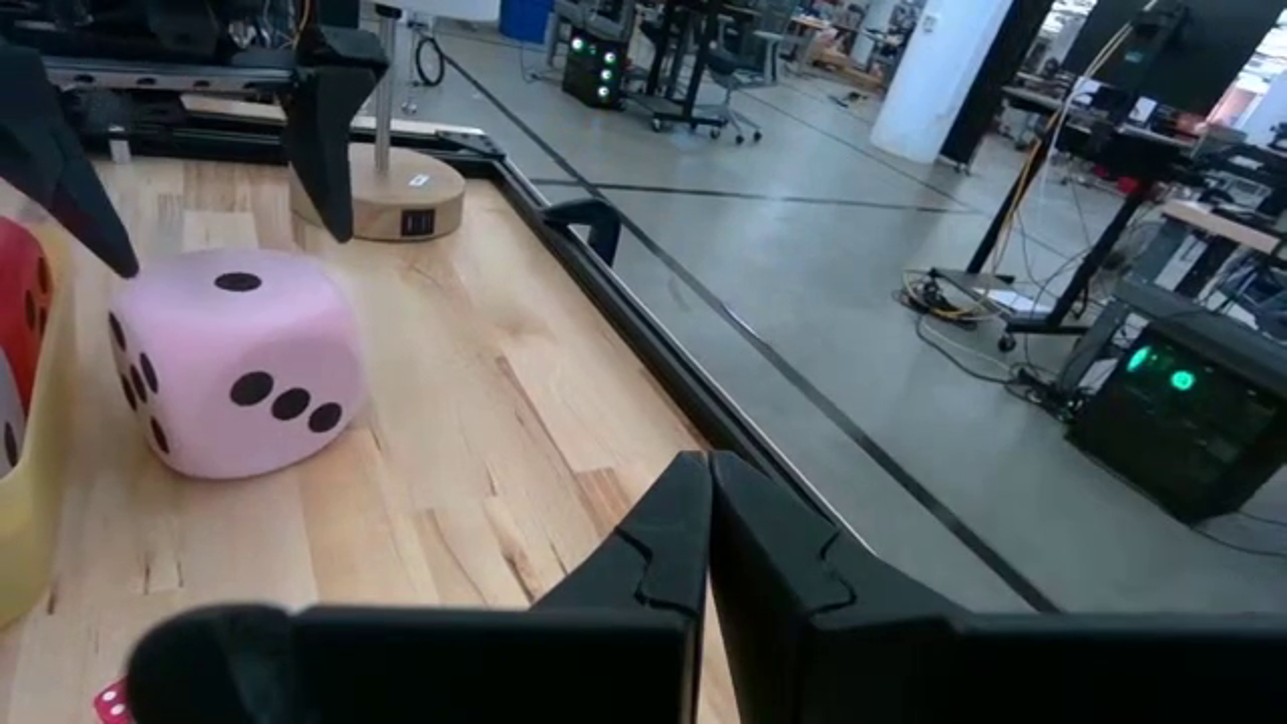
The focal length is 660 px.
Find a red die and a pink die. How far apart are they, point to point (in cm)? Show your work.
Red die: pixel (33, 290), depth ~ 26.3 cm
Pink die: pixel (230, 320), depth ~ 26.2 cm
Gap across the image ~ 8.2 cm
Depth gap = 26.3 - 26.2 = 0.1 cm
Straight-line distance = sqrt(gap across the image**2 + depth gap**2) = sqrt(8.2**2 + 0.1**2) = 8.2 cm
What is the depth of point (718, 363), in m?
2.259
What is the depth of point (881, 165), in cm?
529.2
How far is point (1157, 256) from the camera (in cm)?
230.7
